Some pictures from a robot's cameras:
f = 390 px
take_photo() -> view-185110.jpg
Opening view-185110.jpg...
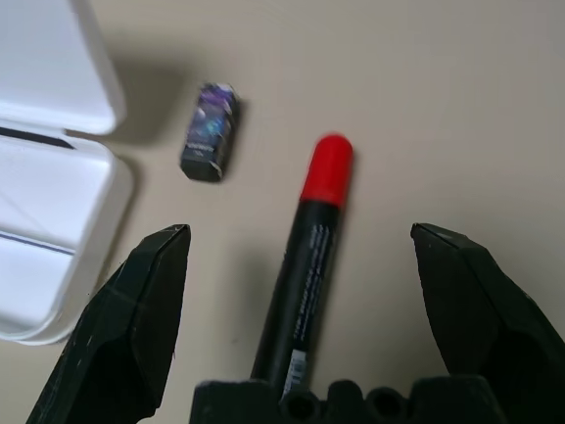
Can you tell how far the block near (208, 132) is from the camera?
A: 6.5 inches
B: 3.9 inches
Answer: A
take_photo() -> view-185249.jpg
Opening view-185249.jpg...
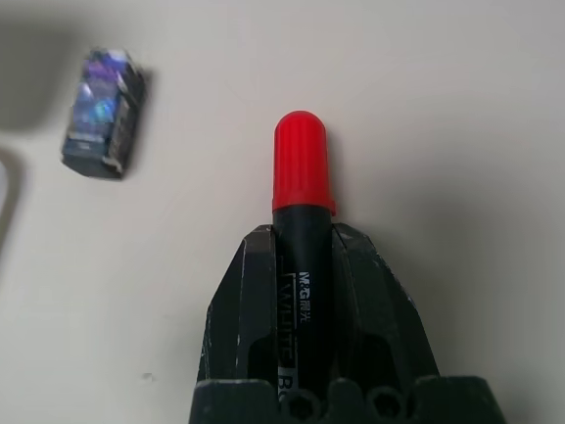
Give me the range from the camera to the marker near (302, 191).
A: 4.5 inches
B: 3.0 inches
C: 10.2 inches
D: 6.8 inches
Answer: A
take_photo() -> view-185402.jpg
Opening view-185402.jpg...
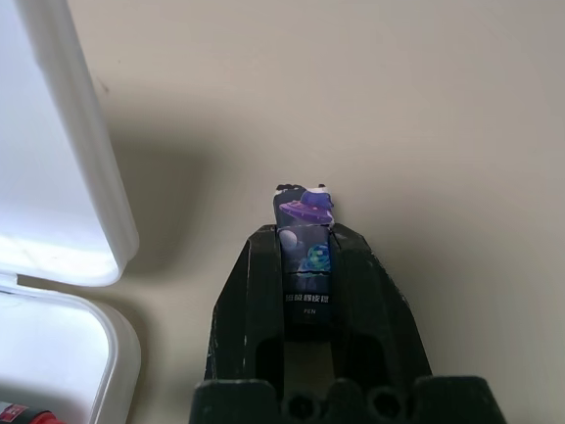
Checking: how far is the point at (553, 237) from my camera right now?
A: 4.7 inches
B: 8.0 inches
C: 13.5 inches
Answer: A
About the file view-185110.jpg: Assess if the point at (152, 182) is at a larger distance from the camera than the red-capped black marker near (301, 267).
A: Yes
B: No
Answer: A
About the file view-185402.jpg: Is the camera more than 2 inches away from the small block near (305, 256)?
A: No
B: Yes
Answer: B
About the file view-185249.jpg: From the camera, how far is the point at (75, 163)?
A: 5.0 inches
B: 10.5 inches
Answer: A
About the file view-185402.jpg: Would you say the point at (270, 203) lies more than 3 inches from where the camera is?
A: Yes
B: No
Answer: A
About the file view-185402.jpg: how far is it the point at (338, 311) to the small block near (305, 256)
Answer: 0.7 inches
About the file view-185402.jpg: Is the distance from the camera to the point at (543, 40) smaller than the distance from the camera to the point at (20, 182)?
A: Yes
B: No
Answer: B
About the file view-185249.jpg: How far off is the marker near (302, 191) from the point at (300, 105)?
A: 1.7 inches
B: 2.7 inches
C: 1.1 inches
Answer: A
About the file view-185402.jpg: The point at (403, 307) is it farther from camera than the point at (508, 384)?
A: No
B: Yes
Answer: A
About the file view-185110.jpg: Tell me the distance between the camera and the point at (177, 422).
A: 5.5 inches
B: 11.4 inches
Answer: A
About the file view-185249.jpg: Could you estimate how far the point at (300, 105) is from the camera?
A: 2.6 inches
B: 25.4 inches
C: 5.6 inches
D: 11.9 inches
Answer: C
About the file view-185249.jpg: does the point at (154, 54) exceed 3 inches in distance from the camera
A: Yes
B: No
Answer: A
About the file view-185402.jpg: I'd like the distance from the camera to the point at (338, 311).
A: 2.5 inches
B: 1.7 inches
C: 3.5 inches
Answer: C
